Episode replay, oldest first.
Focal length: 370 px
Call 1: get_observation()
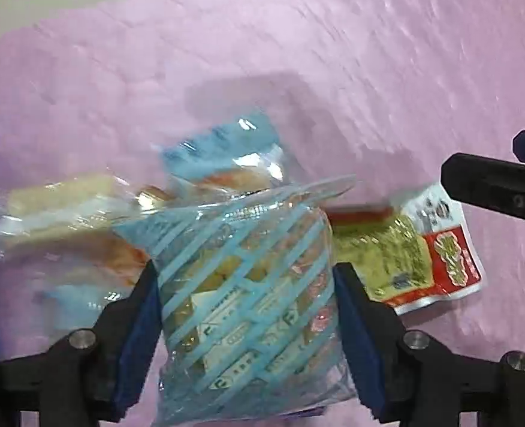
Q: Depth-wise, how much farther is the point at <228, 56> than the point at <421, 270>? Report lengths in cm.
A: 5.3
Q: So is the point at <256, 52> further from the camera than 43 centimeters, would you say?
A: Nope.
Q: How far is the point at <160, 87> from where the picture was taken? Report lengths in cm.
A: 24.9
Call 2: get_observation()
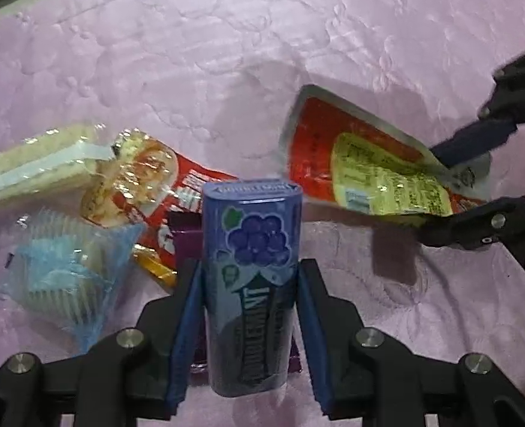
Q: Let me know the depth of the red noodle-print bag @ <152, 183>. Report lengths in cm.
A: 16.8
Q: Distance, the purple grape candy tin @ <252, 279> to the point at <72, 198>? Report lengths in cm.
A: 11.5
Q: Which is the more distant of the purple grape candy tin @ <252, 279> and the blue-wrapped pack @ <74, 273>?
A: blue-wrapped pack
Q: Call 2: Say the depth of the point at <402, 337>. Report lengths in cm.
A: 14.9
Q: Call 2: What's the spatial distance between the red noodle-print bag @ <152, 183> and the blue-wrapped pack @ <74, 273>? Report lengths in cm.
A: 5.7
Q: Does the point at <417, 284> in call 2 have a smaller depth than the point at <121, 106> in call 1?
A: Yep.
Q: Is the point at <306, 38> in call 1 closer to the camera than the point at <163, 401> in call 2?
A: Nope.
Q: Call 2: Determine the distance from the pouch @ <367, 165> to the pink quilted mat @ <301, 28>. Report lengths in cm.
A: 13.5
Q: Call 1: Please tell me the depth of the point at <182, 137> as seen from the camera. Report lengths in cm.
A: 23.4
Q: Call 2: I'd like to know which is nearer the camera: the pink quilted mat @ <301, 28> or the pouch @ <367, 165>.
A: pouch
